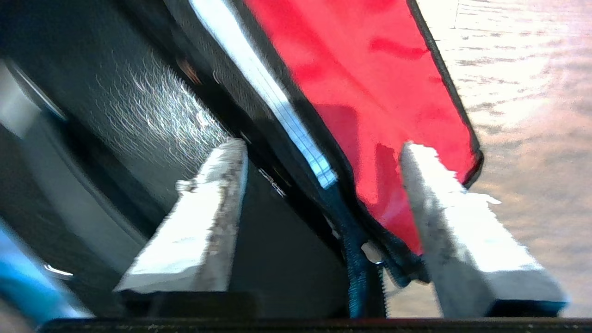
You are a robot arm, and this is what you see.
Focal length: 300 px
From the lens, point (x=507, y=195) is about 11 inches away.
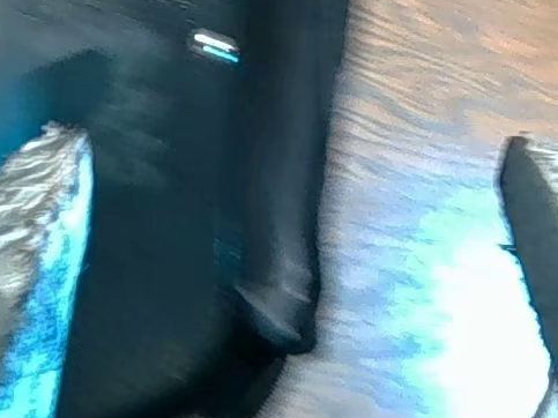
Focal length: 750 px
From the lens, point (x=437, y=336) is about 26 inches away.
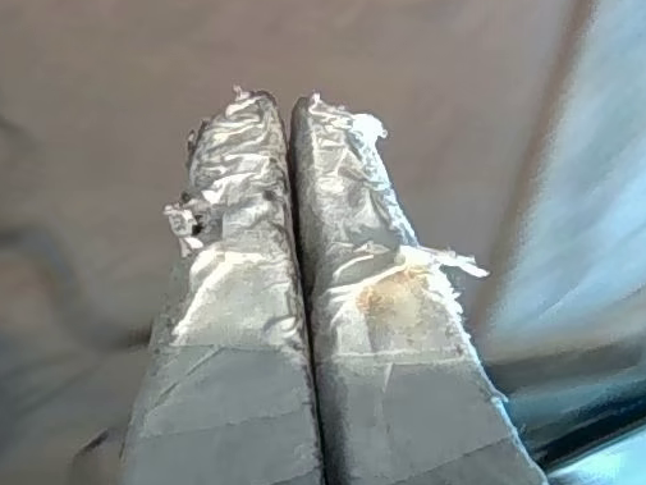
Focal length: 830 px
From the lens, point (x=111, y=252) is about 27 inches away.
